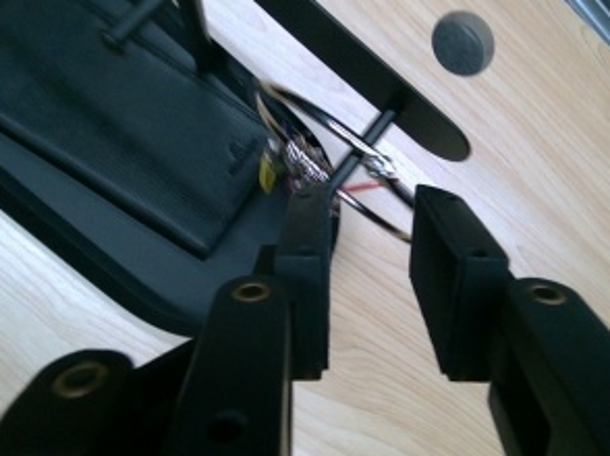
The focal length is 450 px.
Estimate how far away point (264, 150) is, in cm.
29.7
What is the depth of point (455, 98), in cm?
33.1
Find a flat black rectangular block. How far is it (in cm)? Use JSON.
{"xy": [84, 104], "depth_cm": 28.6}
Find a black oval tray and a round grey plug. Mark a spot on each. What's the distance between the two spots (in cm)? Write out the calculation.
Black oval tray: pixel (52, 247), depth ≈ 28.0 cm
Round grey plug: pixel (463, 44), depth ≈ 33.4 cm
Offset across the image ≈ 30.9 cm
Depth offset = 33.4 - 28.0 = 5.4 cm
Total distance = √(offset across the image² + depth offset²) = √(30.9² + 5.4²) = 31.4 cm
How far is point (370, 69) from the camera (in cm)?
12.3
